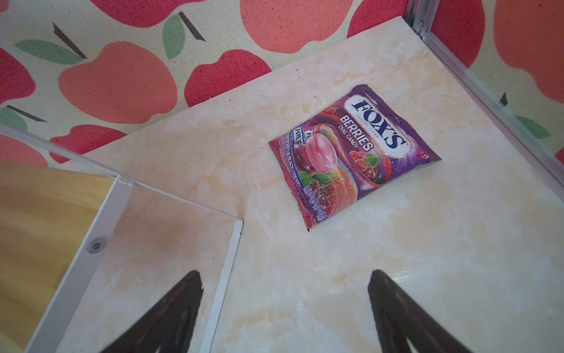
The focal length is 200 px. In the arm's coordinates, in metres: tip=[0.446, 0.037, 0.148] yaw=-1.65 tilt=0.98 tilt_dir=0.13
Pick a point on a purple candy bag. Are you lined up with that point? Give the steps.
Purple candy bag: pixel (354, 153)
Going straight down, the gripper lands at: (320, 278)
Error right in the image ≈ 0.053 m
Error up in the image ≈ 0.115 m
Image right, in the arm's axes = (cos(yaw), sin(yaw)) = (cos(-1.65), sin(-1.65)) = (-0.079, -0.997)
Image up, in the arm's axes = (-sin(yaw), cos(yaw)) = (0.997, -0.079)
Move = error right * image right + error up * image up = 0.053 * (-0.079, -0.997) + 0.115 * (0.997, -0.079) = (0.110, -0.062) m
Target = tip + move = (0.446, 0.037) + (0.110, -0.062) = (0.556, -0.025) m
Length of the move = sqrt(0.110^2 + (-0.062)^2) = 0.126 m
Lined up (within 0.02 m)? 0.126 >= 0.02, so no
